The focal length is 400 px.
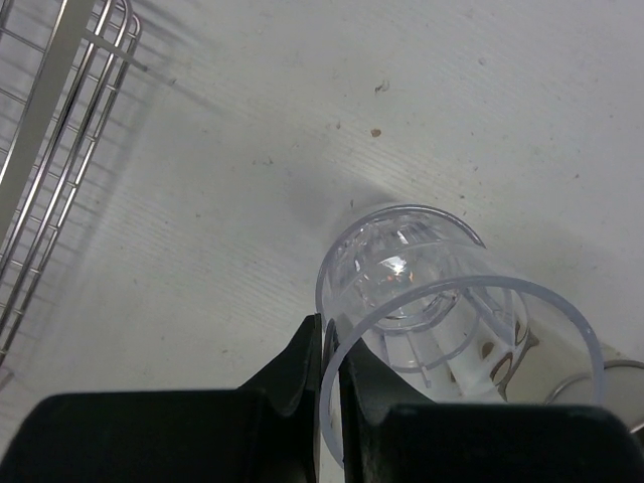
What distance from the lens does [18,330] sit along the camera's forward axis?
0.270m

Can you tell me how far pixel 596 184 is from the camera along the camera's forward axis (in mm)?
260

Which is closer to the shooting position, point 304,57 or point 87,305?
point 304,57

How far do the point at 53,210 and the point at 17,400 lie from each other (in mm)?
151

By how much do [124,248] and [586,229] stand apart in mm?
311

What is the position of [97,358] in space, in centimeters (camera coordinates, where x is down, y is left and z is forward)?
(7.9, 16.6, 27.9)

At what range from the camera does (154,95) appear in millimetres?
232

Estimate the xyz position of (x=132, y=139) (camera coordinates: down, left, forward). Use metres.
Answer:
(-0.066, 0.120, 0.239)

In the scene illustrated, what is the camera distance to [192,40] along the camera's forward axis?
22.5 cm

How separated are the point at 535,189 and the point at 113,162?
270 millimetres

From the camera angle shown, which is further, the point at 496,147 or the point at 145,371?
the point at 145,371

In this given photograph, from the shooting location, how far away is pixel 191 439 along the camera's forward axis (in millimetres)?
39

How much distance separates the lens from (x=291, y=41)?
228mm

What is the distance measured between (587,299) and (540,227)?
0.069m

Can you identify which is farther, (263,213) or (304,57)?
(263,213)

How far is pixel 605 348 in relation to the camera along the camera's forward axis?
0.296 m

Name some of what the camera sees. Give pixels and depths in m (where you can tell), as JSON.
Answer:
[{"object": "held tumbler", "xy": [472, 333]}, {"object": "dish rack", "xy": [61, 151], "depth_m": 0.240}]

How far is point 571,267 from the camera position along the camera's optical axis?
0.906 feet
